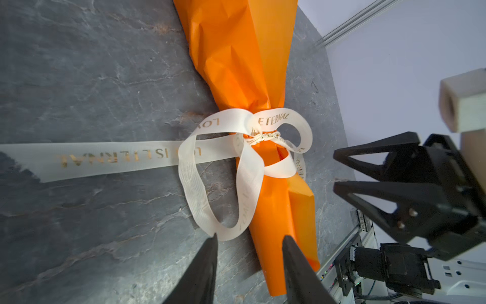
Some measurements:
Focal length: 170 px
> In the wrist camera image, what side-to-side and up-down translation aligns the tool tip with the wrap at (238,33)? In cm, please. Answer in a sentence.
The move is 0cm to the left and 11cm up.
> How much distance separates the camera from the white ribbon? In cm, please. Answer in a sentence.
It's 12cm away.
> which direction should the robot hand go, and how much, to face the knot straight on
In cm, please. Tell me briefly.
2cm to the right and 1cm up, roughly.
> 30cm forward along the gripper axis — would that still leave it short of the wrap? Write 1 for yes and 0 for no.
0
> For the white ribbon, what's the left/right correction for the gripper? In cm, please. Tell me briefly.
About 13cm to the left, I think.
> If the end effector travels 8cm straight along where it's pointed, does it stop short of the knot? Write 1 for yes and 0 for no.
1
